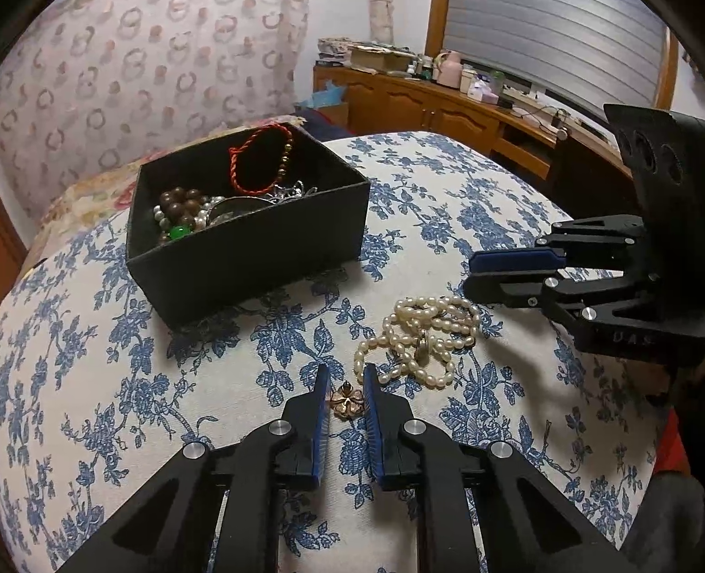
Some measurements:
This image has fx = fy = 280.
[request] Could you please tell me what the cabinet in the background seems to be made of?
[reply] It seems to be made of brown wood.
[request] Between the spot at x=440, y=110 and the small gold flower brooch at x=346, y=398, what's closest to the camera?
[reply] the small gold flower brooch
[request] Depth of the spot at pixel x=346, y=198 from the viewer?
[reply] about 14.1cm
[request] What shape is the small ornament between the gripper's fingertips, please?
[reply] It is shaped like a flower with rounded petals.
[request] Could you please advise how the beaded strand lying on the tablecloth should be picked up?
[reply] Gently, without pulling or snagging it.
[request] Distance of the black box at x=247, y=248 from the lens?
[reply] about 12.9cm
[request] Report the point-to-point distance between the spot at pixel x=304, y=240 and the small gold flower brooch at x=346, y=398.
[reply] about 8.3cm
